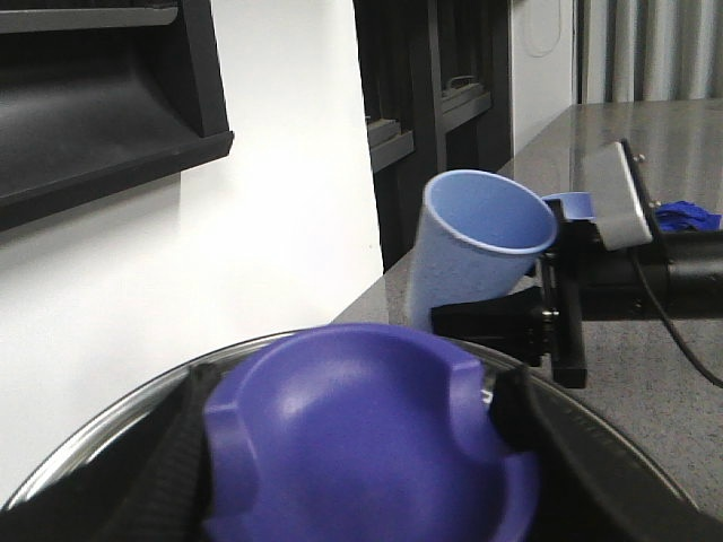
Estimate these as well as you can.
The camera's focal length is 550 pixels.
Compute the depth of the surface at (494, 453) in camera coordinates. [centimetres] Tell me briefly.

From where the picture was taken, the surface at (494, 453) is about 8.9cm away.

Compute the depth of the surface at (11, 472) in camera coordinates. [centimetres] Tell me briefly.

From where the picture was taken, the surface at (11, 472) is about 43.0cm away.

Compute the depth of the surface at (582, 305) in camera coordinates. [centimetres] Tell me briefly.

From where the picture was taken, the surface at (582, 305) is about 34.0cm away.

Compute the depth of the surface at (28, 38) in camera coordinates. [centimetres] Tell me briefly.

From where the picture was taken, the surface at (28, 38) is about 38.4cm away.

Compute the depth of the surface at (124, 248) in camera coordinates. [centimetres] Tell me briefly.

From where the picture was taken, the surface at (124, 248) is about 49.6cm away.

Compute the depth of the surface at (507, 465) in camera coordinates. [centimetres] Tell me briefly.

From where the picture was taken, the surface at (507, 465) is about 8.5cm away.

